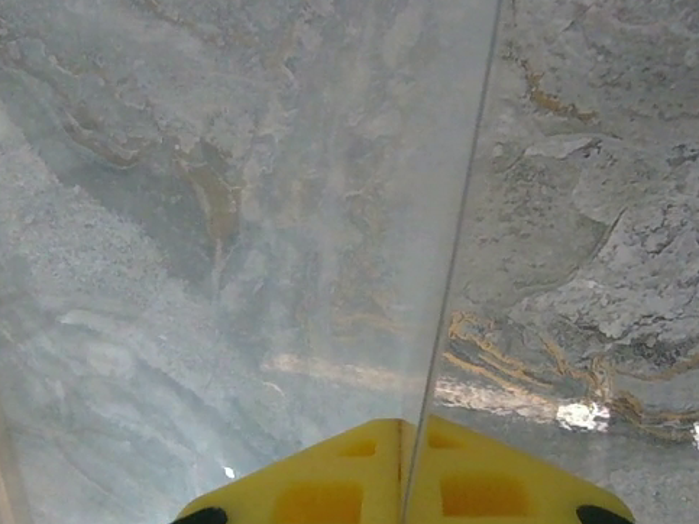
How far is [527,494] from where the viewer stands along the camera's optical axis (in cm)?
6.6

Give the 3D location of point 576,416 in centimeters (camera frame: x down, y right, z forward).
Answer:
(4.0, 5.9, 14.4)

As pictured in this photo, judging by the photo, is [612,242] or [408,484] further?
[612,242]

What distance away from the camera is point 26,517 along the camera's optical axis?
27.9cm

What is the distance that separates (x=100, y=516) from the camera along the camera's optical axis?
0.254 m

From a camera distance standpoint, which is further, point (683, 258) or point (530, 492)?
point (683, 258)

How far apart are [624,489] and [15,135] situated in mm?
221

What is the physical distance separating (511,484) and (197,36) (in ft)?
0.457

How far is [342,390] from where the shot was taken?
0.175 metres

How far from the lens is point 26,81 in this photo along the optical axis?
0.191 meters

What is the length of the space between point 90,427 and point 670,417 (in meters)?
0.211

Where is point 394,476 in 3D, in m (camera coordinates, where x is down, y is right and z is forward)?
(0.027, 0.006, 0.072)

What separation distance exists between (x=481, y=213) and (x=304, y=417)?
9.1 centimetres

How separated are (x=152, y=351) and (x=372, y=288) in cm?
9.3

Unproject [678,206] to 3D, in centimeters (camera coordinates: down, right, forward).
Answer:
(-1.2, 7.2, 11.7)

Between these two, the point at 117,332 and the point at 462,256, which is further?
the point at 117,332

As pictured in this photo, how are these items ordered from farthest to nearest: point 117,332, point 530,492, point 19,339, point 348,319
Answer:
1. point 19,339
2. point 117,332
3. point 348,319
4. point 530,492

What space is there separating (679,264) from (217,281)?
5.14 inches

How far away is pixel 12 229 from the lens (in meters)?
0.218

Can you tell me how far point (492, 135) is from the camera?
0.130m

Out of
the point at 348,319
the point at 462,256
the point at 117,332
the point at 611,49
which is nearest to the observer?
the point at 611,49

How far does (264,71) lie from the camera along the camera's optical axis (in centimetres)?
15.1

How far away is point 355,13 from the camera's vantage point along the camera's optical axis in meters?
0.135
